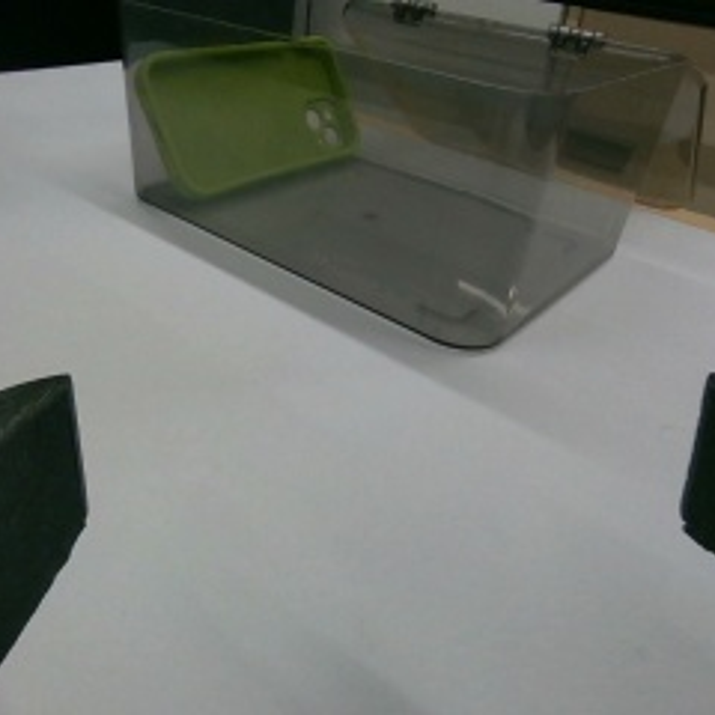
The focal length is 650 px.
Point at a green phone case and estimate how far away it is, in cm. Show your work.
Pixel: (245, 102)
Opposite edges: (227, 45), (267, 179)
Size in the image = √((267 - 227)² + (179 - 45)²) = 140 px
Real size ≈ 5.6 cm
Depth = focal length × real size / size in the image = 650 × 5.6 / 140 = 26.0 cm
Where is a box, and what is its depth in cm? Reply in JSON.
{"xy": [412, 147], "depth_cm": 22.7}
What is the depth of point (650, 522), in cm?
19.0
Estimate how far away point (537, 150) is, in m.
0.213
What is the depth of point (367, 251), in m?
0.260
